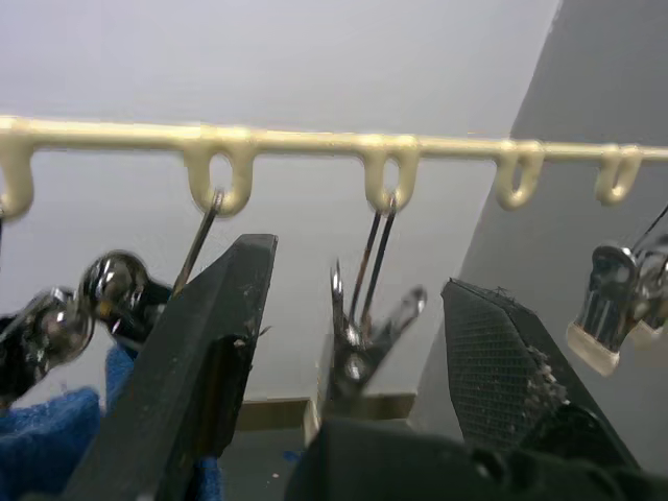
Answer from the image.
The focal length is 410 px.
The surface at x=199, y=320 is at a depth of 7 cm.
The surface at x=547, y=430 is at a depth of 6 cm.
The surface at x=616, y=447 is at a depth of 6 cm.
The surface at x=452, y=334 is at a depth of 10 cm.
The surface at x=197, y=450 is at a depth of 6 cm.
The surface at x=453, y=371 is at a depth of 9 cm.
